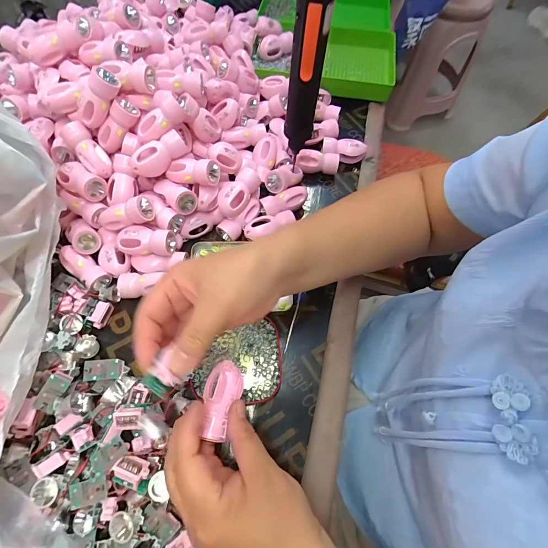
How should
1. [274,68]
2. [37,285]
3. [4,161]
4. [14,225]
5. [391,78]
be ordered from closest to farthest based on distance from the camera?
[4,161], [14,225], [37,285], [274,68], [391,78]

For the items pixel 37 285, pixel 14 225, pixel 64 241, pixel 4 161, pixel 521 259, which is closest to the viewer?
pixel 521 259

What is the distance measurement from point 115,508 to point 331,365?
0.242 metres

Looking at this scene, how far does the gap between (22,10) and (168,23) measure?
336 mm

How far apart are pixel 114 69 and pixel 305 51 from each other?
0.746 feet

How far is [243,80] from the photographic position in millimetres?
490

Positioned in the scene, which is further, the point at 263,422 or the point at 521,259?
the point at 263,422

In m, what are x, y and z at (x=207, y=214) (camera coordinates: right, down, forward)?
(-0.085, -0.076, 0.415)

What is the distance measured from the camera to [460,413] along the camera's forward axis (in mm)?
224

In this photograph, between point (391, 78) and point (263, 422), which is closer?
point (263, 422)

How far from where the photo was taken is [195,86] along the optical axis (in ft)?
1.320

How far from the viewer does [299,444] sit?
33.6cm

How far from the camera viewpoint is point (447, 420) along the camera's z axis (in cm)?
23.1

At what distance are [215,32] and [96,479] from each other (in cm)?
59.8

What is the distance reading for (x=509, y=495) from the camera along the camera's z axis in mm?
190

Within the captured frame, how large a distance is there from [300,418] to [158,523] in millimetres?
158

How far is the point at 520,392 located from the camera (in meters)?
0.201

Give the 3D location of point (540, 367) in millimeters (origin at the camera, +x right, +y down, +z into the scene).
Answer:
(165, 58, 201)

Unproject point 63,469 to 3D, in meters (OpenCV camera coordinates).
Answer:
(-0.199, 0.185, 0.306)

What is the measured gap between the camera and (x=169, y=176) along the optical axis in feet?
1.302

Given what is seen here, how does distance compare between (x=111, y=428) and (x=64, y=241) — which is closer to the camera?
(x=111, y=428)

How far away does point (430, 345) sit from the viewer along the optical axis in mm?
274

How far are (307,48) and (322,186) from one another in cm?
21.1
